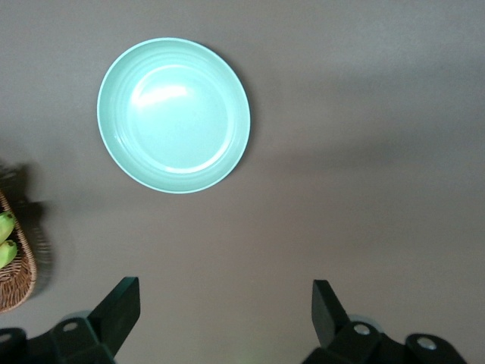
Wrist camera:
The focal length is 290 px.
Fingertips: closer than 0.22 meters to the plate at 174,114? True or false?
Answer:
false
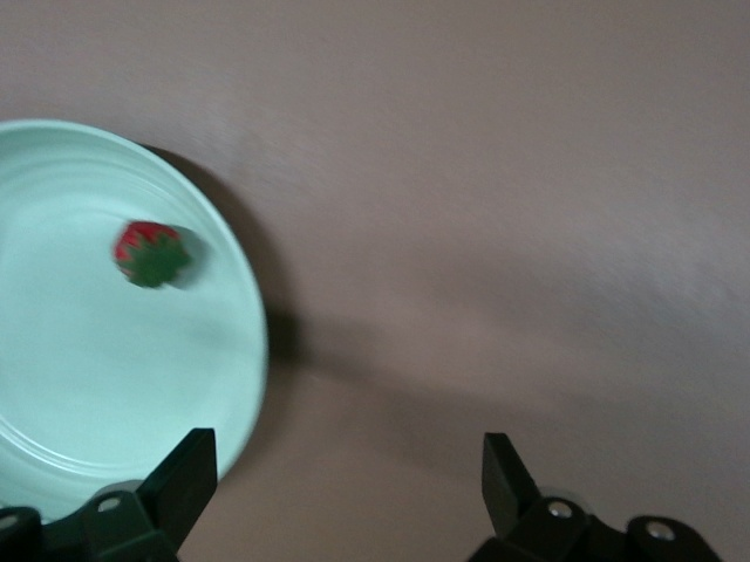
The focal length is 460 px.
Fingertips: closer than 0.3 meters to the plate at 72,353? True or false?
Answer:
true
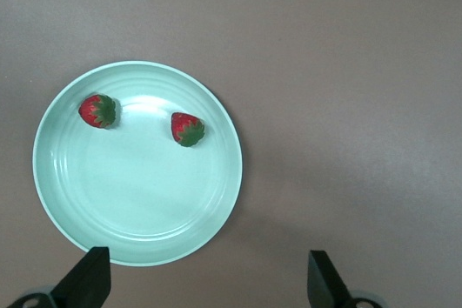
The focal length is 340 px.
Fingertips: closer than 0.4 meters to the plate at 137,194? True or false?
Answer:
true
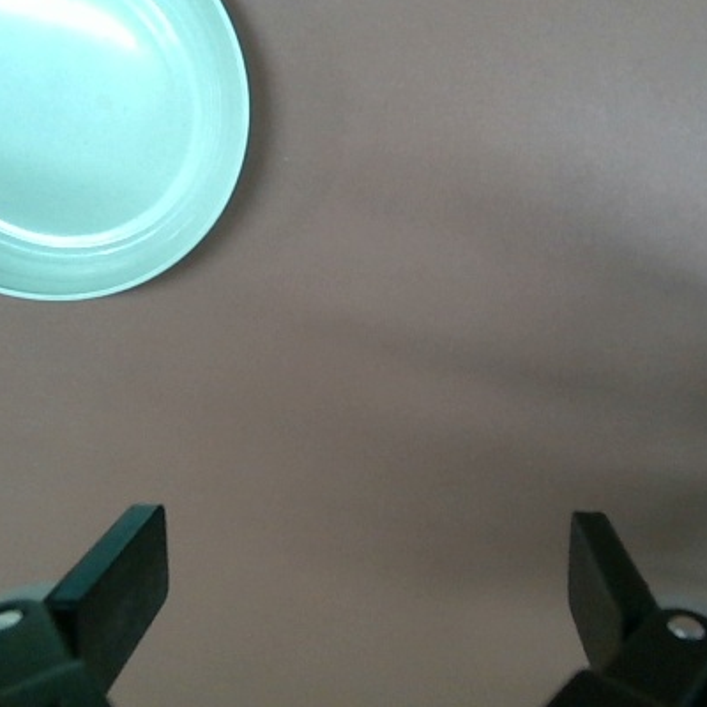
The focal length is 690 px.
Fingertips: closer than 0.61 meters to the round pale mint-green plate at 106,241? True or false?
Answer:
true
